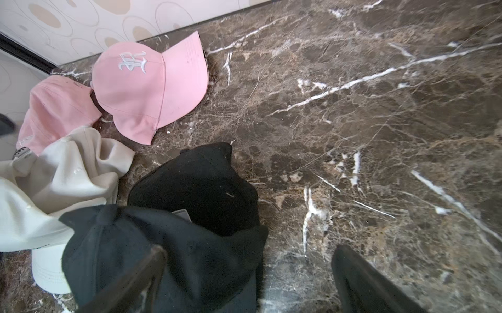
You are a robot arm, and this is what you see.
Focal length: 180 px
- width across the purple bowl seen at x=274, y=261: not found
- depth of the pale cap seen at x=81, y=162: 27 cm
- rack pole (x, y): no rack pole visible
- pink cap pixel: x=147, y=86
